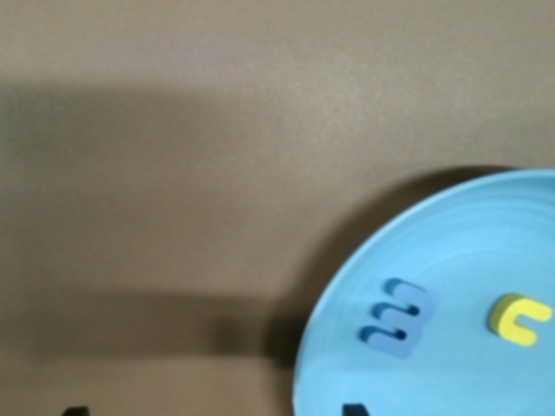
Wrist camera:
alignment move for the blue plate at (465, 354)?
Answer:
Right 0.126 meters, up 0.002 meters
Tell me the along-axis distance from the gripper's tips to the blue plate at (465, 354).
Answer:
0.057 meters
